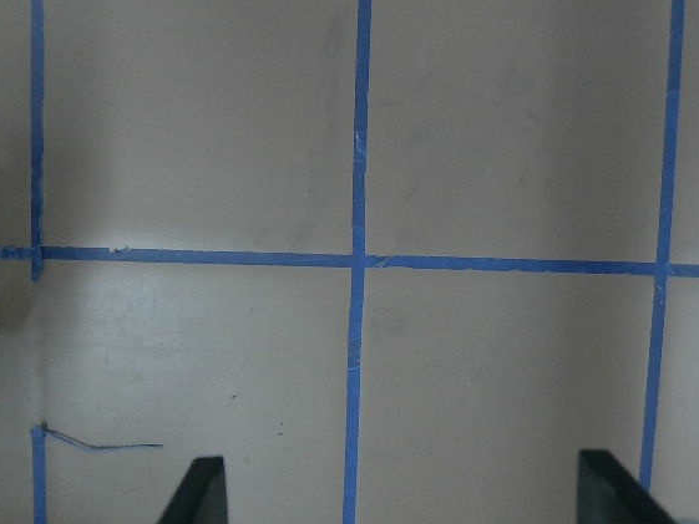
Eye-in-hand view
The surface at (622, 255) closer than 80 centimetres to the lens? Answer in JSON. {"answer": true}
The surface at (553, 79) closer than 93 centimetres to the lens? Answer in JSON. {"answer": true}
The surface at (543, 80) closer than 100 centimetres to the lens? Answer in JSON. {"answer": true}
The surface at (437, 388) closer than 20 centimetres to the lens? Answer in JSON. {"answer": false}
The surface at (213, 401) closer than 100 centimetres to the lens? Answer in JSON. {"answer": true}
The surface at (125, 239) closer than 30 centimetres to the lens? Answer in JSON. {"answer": false}
